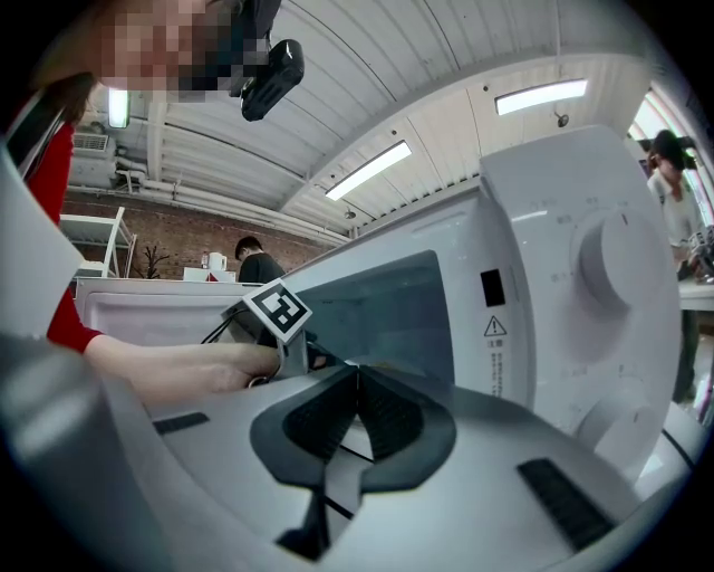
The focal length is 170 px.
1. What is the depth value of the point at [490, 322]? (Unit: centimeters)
Around 8.1cm
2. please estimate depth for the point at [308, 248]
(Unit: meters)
Around 3.037m
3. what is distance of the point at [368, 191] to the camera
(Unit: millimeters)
Around 2448mm
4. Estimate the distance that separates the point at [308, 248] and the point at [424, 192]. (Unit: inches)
Around 90.2in
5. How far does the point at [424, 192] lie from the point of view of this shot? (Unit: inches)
Around 100.8in
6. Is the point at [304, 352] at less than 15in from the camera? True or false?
True
